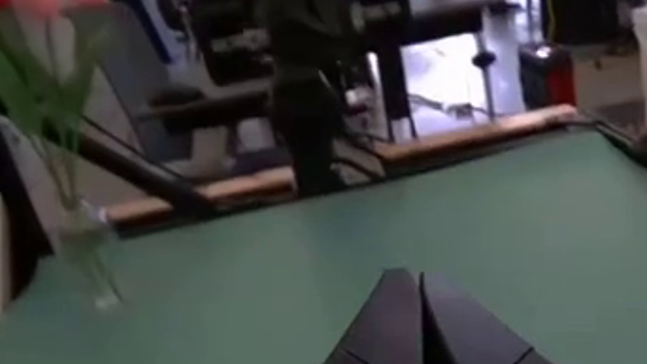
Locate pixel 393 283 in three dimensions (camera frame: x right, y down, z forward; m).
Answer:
(0.011, 0.016, 0.097)

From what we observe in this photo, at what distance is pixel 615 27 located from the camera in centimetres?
472.3

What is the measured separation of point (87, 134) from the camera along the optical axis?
73.2 centimetres

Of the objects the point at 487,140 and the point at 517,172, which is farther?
the point at 487,140

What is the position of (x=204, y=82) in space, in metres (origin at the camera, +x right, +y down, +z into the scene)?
(-0.246, -0.209, 1.306)

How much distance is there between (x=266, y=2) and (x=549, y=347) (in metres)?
0.344

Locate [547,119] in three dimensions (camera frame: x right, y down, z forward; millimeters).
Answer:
(310, -85, 829)

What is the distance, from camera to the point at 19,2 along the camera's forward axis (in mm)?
507

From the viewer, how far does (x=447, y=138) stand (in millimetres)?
851

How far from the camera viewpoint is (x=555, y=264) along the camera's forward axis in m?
0.520

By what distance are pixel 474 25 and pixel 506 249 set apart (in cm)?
77.4

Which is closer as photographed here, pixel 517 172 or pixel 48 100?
pixel 48 100

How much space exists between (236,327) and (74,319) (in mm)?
185

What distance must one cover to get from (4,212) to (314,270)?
15.24 inches

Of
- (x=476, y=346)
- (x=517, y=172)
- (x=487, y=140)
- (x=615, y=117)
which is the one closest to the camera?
(x=476, y=346)

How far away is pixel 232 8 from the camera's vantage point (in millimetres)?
516

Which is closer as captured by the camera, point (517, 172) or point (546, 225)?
point (546, 225)

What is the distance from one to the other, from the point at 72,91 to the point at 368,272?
0.317m

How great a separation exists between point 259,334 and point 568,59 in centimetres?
323.6

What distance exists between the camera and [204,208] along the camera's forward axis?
0.769 meters

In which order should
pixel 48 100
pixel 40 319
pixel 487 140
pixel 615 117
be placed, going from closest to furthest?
pixel 48 100 < pixel 40 319 < pixel 487 140 < pixel 615 117

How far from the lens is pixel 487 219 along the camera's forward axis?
618 mm

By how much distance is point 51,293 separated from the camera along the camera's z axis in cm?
67.9
